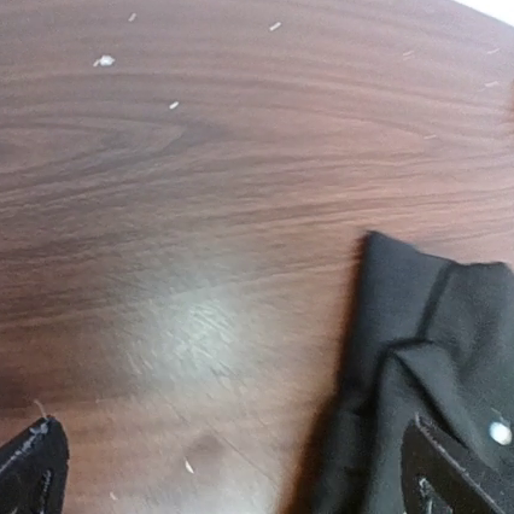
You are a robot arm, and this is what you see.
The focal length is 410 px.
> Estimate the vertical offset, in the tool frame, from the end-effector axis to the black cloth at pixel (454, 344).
down by 5.5 cm
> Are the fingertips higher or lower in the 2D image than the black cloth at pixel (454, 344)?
lower
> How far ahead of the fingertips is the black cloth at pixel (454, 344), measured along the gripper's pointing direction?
approx. 10.0 cm
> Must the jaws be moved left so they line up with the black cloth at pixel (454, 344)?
nope
